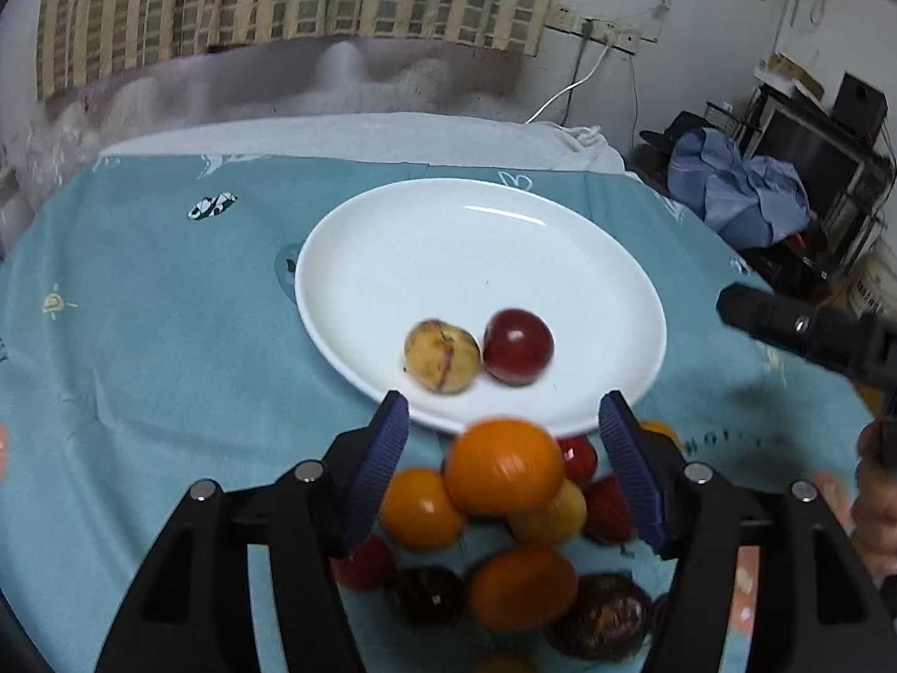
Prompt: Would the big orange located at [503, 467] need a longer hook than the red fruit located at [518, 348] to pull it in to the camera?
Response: no

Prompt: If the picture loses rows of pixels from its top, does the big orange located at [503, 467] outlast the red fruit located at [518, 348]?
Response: yes

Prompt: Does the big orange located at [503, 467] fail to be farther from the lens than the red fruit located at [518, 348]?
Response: yes

